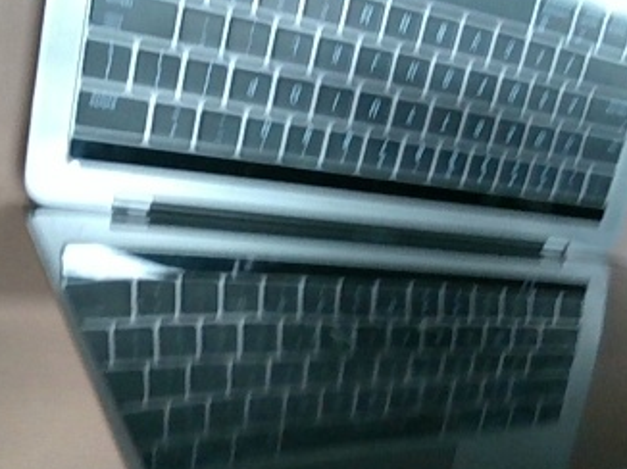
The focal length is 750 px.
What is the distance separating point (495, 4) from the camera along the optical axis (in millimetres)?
326

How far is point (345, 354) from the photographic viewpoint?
0.646 ft

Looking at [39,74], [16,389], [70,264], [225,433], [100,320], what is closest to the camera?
[225,433]

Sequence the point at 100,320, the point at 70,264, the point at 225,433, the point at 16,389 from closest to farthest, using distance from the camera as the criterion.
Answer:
the point at 225,433, the point at 100,320, the point at 70,264, the point at 16,389

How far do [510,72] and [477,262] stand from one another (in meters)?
0.088

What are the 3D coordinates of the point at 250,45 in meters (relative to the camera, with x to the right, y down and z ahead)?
(-0.024, -0.073, 0.286)

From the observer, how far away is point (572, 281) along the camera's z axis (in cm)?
33.7

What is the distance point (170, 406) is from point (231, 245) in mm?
144

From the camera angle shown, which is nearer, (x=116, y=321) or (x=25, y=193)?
(x=116, y=321)

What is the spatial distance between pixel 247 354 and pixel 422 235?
0.597ft

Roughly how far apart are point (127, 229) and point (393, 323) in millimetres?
111

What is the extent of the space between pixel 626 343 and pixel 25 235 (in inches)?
8.58

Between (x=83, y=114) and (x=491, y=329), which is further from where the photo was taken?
(x=83, y=114)

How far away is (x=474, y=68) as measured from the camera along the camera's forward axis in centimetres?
33.2

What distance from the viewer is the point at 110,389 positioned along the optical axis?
15.1cm

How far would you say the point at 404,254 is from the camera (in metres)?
0.337

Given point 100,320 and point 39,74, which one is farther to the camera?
point 39,74

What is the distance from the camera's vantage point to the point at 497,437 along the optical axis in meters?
0.158

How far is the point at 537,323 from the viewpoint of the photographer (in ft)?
0.839

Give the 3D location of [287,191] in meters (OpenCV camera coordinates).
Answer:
(-0.011, -0.018, 0.314)

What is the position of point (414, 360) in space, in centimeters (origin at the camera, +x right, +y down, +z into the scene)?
(2.7, 3.3, 20.0)

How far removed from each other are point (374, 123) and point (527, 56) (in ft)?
0.269

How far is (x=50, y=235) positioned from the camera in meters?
0.252
